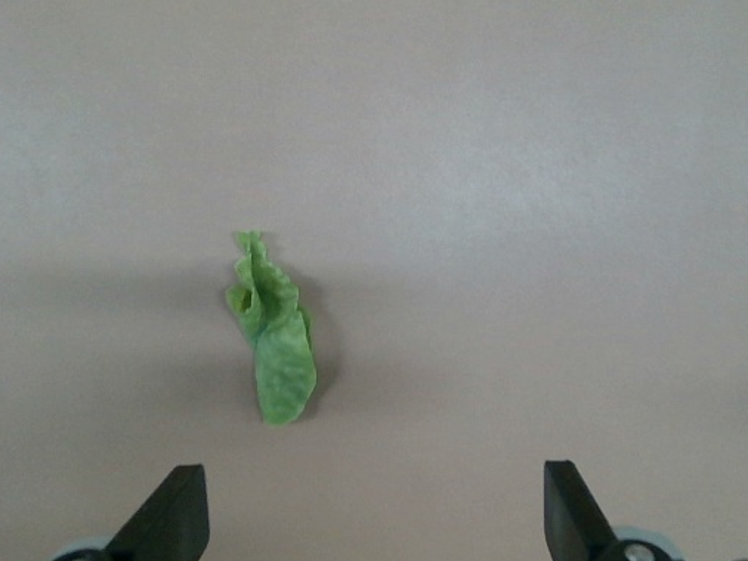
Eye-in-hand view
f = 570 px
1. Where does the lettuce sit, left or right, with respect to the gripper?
left
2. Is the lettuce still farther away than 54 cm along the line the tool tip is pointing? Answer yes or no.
no
